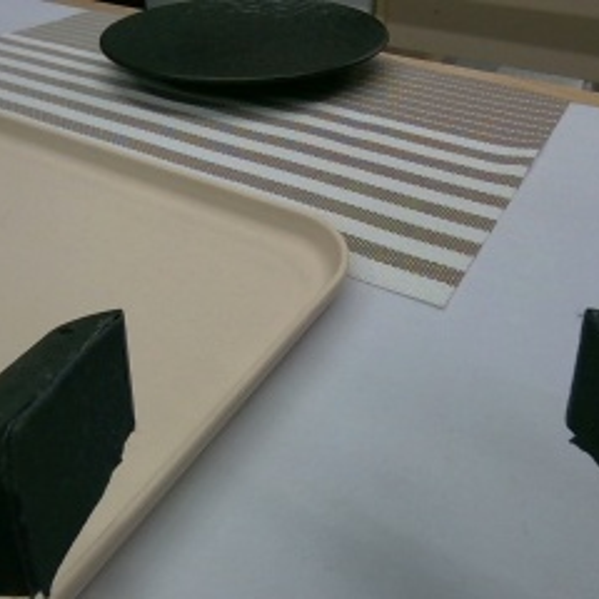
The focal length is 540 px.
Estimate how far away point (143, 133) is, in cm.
31.6
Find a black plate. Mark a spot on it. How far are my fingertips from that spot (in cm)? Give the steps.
Where the fingertips would meet: at (346, 340), depth ≈ 11.2 cm
Black plate: at (203, 43), depth ≈ 41.4 cm
Forward = object depth - fingertip depth = 41.4 - 11.2 = 30.2 cm
Right of the fingertips ≈ -8.5 cm
Down from the fingertips ≈ -20.6 cm
Total distance = √(forward² + right² + down²) = √(30.2² + (-8.5)² + (-20.6)²) = 37.5 cm
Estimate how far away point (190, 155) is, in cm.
29.5
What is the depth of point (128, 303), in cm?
20.1
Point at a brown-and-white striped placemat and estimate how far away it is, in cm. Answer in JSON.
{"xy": [398, 153], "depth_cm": 29.9}
